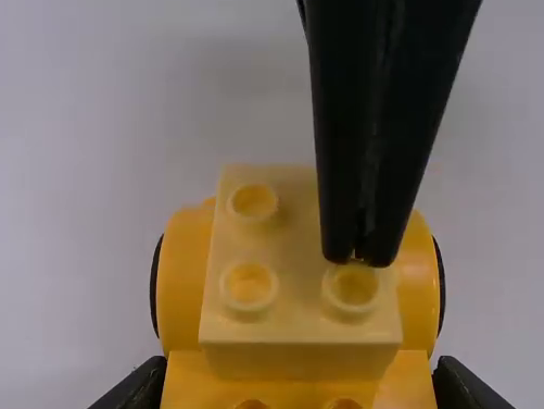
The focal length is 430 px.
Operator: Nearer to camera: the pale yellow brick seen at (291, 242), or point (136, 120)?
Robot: pale yellow brick seen at (291, 242)
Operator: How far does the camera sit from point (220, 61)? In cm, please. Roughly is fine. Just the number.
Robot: 17
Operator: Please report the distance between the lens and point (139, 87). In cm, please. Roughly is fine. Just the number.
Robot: 17
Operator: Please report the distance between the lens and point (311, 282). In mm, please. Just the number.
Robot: 68
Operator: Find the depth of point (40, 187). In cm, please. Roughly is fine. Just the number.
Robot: 14
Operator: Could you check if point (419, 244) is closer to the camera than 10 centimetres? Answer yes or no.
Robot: yes
